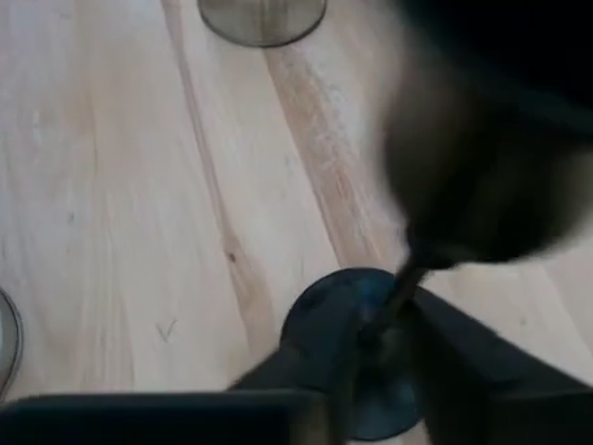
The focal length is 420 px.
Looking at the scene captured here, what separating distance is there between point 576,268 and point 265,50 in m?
0.201

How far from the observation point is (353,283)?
180 millimetres

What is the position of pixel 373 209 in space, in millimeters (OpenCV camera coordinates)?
(38, -6, 202)

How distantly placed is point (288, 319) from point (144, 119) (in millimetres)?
126

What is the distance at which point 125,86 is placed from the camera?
0.230 m

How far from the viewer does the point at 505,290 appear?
0.187 m

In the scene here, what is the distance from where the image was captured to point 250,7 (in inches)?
8.81

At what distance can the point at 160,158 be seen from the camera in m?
0.213

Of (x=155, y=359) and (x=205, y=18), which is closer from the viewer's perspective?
(x=155, y=359)

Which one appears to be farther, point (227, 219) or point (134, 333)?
point (227, 219)

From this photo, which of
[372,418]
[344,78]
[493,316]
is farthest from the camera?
[344,78]

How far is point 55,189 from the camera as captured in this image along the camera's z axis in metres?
0.205

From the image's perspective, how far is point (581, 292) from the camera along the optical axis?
0.186 m

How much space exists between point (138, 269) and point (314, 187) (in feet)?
0.289

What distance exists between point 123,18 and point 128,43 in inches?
0.77

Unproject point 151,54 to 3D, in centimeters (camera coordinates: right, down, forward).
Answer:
(-7.9, -9.3, 24.0)

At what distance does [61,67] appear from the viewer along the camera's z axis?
0.235 m

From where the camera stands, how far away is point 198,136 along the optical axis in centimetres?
21.8

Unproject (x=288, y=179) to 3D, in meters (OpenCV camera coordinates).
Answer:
(-0.003, -0.021, 0.209)

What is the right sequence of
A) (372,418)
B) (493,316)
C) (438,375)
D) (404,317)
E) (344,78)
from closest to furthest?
(438,375), (404,317), (372,418), (493,316), (344,78)

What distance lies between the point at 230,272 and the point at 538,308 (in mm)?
141

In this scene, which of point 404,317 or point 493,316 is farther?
point 493,316

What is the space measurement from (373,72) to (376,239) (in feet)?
0.335
